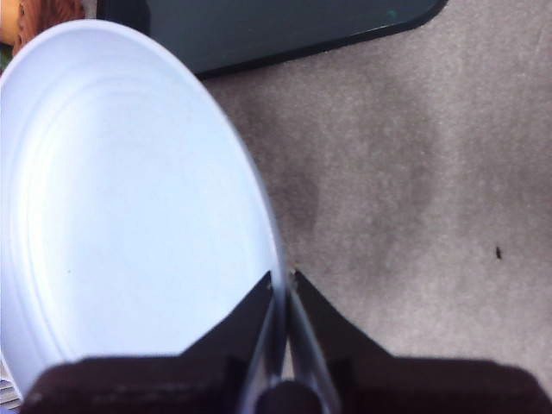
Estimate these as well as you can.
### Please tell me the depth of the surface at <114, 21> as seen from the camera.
33.0 centimetres

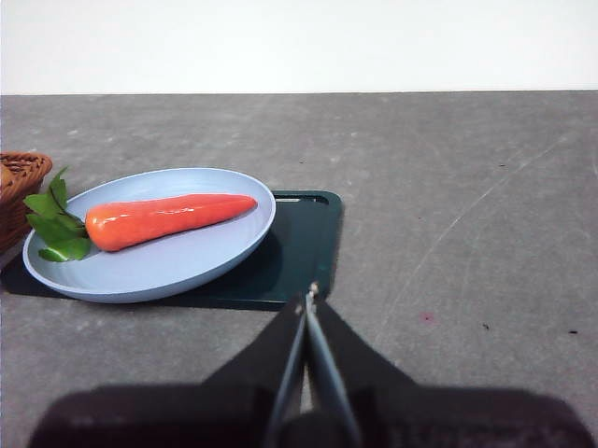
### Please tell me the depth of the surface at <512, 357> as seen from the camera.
25.7 centimetres

